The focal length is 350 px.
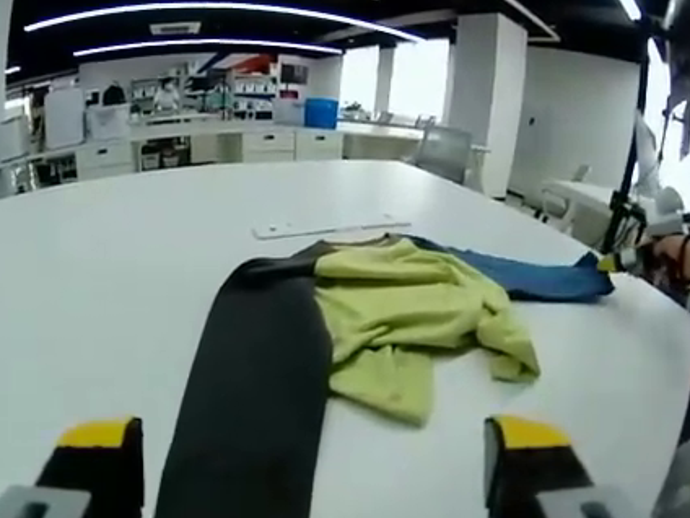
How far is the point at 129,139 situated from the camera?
1.830 meters

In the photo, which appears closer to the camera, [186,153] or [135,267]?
[135,267]

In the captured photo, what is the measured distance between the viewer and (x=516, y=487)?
66 millimetres

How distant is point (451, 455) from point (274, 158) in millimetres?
2475

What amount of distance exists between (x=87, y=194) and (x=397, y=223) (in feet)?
2.463

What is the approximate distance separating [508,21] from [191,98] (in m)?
5.068

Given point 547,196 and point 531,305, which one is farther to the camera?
point 547,196

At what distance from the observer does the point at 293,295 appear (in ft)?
1.163

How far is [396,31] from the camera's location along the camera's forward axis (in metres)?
4.695

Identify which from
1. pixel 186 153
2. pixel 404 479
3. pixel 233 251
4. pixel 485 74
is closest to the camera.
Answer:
pixel 404 479

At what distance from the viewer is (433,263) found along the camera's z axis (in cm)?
47.6

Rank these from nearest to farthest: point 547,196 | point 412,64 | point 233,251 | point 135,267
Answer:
point 135,267 < point 233,251 < point 547,196 < point 412,64

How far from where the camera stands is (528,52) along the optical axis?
398.0cm

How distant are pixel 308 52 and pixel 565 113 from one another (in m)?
4.704

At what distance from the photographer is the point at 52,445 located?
0.151 meters

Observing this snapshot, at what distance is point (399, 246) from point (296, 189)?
0.376 metres

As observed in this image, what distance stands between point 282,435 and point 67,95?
240.8cm

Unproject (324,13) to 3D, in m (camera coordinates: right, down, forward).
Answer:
(-0.202, -3.734, 4.248)

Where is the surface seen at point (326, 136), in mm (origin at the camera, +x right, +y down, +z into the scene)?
(-130, -948, 2528)

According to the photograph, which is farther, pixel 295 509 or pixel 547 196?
pixel 547 196

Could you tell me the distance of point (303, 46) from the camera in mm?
5630

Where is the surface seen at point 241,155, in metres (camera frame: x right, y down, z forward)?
(-0.731, -0.757, 2.326)

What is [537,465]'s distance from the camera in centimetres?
7.2
